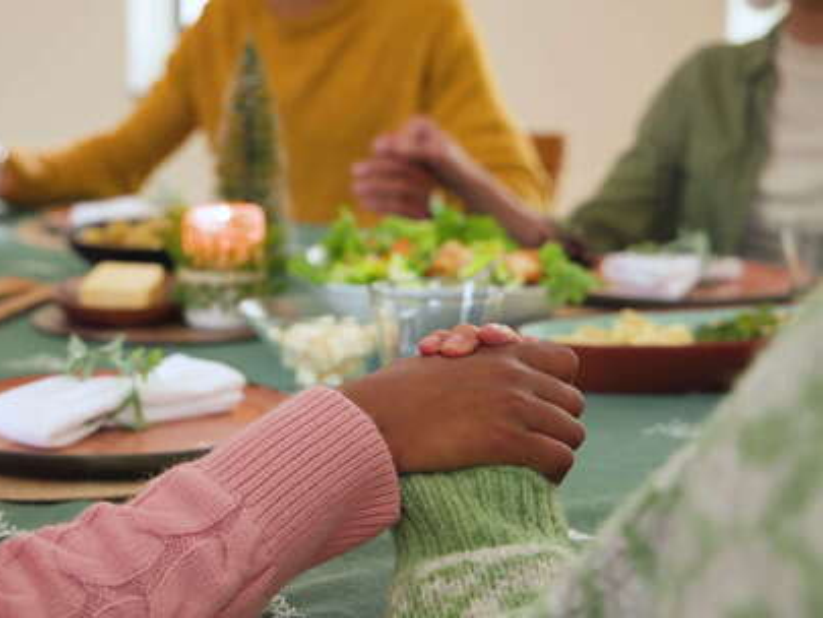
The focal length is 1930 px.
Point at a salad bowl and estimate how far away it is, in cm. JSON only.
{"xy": [507, 314], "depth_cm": 199.8}
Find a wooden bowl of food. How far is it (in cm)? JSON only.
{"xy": [663, 348], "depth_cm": 173.9}
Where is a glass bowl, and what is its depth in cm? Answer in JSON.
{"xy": [313, 338], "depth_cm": 177.1}
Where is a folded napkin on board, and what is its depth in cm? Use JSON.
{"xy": [106, 399], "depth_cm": 154.7}
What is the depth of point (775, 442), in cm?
85.9
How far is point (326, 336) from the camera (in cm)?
176.8
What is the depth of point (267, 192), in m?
2.333
